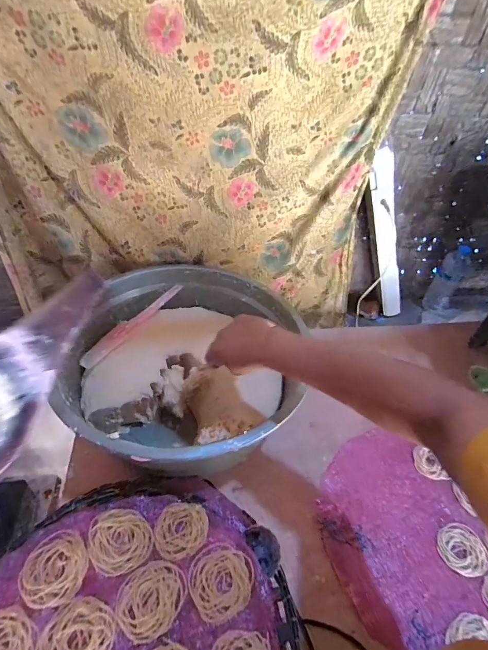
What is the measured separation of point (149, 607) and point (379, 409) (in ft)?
1.15

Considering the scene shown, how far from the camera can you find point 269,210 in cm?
70.6

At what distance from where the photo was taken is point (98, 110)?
560 mm

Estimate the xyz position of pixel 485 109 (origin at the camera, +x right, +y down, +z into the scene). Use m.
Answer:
(0.517, -0.462, 0.750)

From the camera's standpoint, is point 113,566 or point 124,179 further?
point 124,179

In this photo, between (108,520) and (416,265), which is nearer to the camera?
(108,520)

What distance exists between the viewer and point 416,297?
1.10 meters

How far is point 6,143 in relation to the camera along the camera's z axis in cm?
57.4

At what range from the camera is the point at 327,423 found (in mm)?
685

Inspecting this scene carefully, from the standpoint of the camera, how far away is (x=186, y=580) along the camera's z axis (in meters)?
0.43

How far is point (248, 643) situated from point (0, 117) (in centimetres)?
78.3

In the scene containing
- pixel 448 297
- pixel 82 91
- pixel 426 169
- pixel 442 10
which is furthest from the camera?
pixel 448 297

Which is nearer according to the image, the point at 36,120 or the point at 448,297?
the point at 36,120

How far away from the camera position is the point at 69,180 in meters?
0.62

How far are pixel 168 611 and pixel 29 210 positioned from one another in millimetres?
681

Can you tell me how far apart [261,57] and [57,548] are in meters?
0.72

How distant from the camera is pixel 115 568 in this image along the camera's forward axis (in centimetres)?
43.5

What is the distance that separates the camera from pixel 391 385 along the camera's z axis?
0.37 metres

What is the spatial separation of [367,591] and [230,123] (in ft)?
2.45

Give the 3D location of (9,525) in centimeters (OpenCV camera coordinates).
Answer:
(-54.8, 47.0, 84.0)

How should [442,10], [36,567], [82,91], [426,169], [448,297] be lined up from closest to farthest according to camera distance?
[36,567], [82,91], [442,10], [426,169], [448,297]

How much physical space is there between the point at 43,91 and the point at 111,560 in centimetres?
65.8

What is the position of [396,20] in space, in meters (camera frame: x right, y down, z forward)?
(0.232, -0.464, 0.540)
